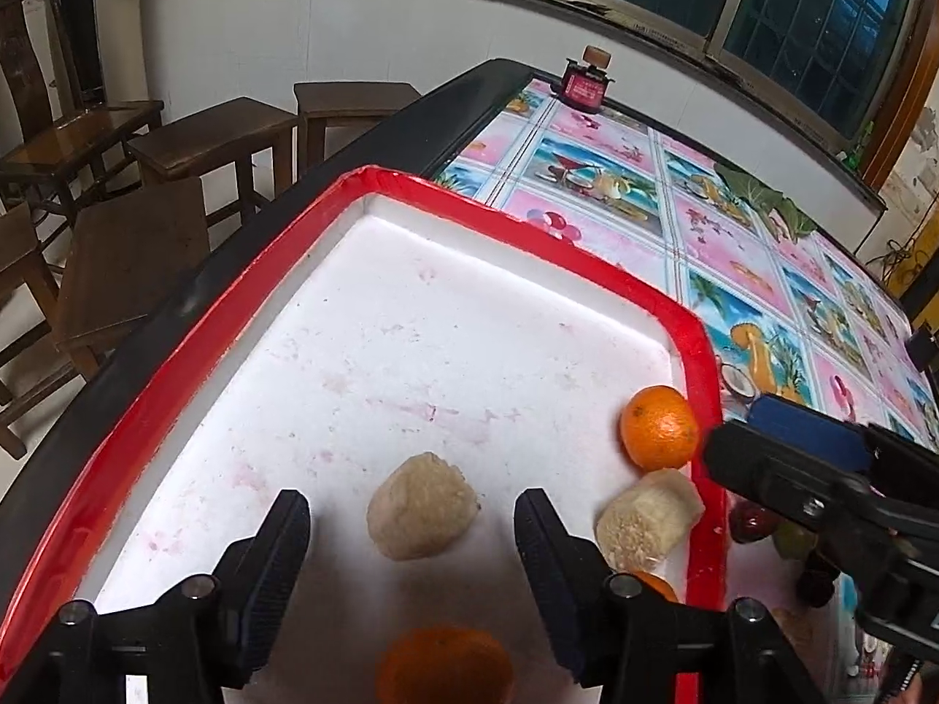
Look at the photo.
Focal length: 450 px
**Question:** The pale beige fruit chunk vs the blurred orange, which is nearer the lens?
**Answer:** the blurred orange

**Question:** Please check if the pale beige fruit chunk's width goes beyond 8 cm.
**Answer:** nope

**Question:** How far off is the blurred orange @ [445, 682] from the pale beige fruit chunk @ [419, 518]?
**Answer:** 4.7 cm

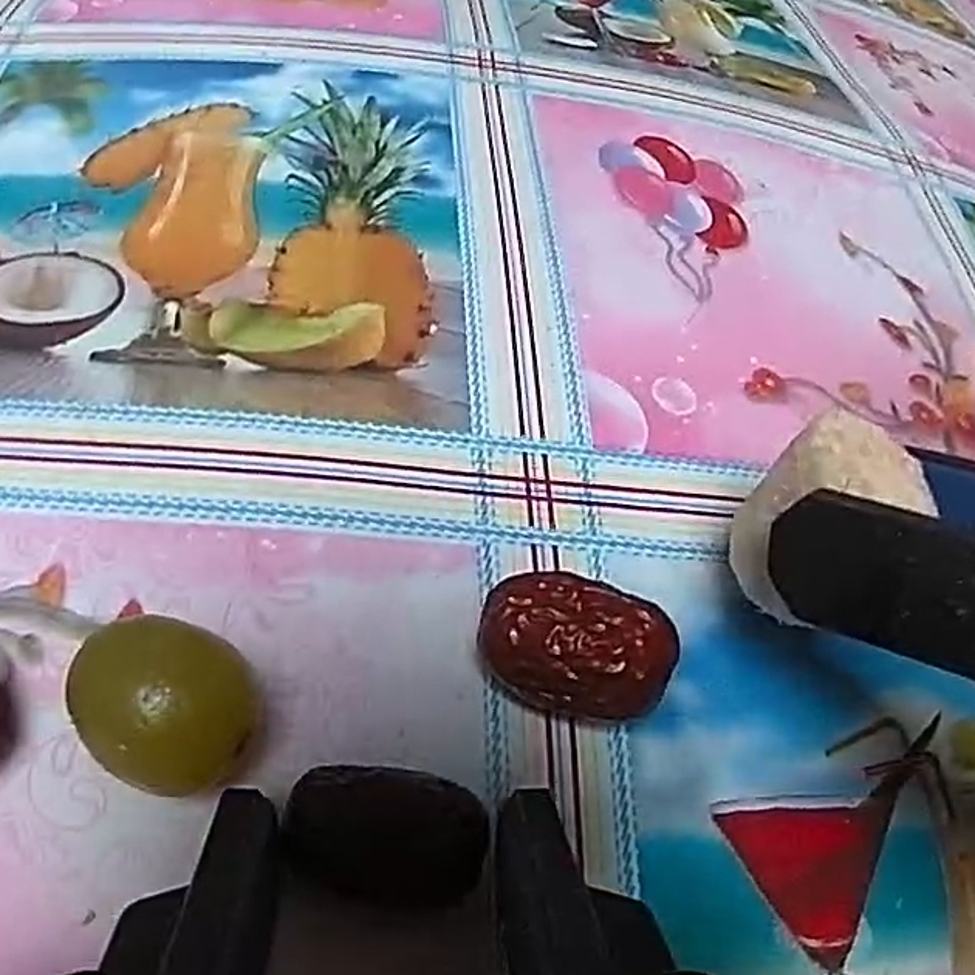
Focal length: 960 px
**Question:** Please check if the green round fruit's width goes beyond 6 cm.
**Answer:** nope

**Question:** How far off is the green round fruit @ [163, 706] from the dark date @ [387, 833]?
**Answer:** 3.3 cm

